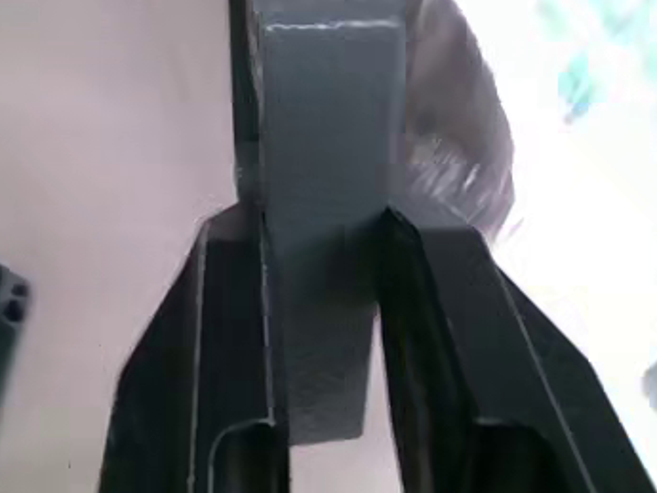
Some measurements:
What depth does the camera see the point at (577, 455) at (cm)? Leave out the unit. 6
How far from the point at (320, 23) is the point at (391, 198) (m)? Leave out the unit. 0.02
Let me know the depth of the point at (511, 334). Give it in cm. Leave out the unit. 7
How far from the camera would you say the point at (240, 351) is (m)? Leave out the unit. 0.07
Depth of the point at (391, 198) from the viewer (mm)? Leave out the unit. 89
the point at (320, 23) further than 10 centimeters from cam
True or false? false
